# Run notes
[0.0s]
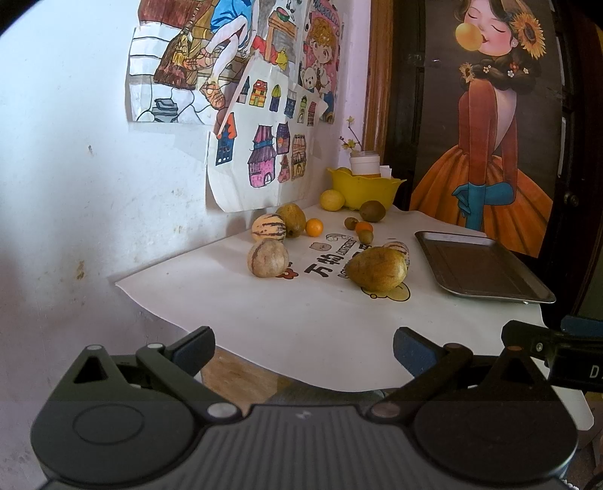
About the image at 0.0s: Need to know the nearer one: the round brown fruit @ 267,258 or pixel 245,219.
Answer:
The round brown fruit @ 267,258 is closest.
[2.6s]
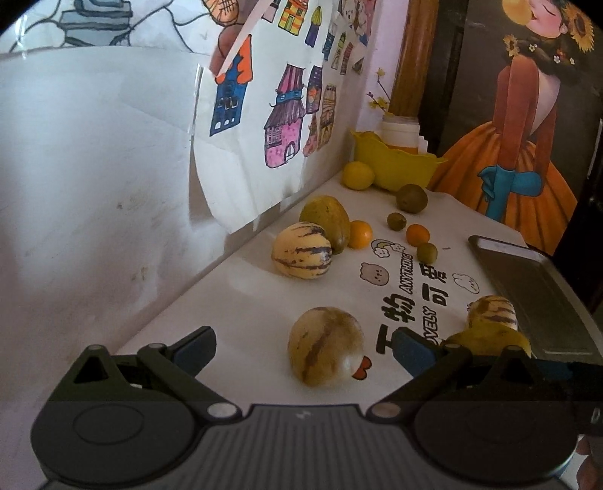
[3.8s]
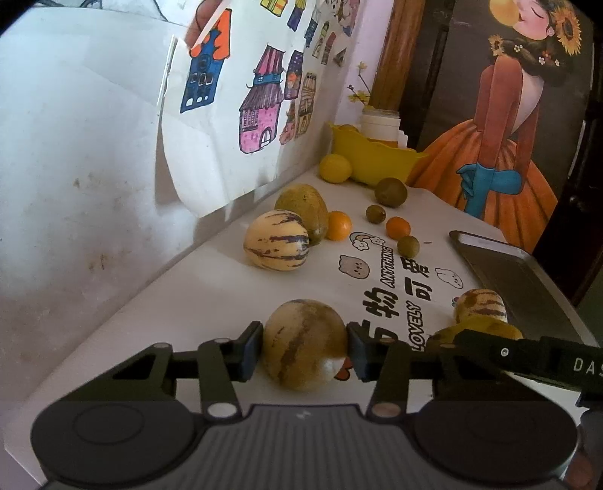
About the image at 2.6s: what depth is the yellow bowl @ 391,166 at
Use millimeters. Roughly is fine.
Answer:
Looks like 495 mm.
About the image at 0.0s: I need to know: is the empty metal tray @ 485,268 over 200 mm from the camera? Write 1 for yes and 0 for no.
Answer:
1
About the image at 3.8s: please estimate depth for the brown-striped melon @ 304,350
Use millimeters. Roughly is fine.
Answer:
Depth: 127 mm.
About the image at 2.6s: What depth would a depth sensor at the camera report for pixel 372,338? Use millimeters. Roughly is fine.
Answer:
Estimated at 208 mm.
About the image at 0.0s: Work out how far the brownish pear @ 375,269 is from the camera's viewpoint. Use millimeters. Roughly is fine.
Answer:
It's about 297 mm away.
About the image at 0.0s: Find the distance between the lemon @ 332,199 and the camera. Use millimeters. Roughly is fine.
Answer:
683 mm or so.
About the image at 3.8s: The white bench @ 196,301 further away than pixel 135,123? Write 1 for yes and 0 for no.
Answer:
1
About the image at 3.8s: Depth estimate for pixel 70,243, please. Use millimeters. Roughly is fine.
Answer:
Its depth is about 106 mm.
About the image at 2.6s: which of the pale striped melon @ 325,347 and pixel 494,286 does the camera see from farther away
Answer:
Pixel 494,286 is the more distant one.
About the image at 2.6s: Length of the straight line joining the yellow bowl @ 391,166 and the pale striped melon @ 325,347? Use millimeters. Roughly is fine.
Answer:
~443 mm
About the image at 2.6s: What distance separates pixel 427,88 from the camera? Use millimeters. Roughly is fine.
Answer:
Close to 695 mm.
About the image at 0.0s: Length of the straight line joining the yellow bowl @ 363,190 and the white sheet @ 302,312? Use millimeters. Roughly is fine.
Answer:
The distance is about 491 mm.
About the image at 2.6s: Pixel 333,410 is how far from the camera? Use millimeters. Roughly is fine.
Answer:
57 mm.
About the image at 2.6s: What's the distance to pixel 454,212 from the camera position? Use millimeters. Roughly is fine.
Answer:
It's about 545 mm away.
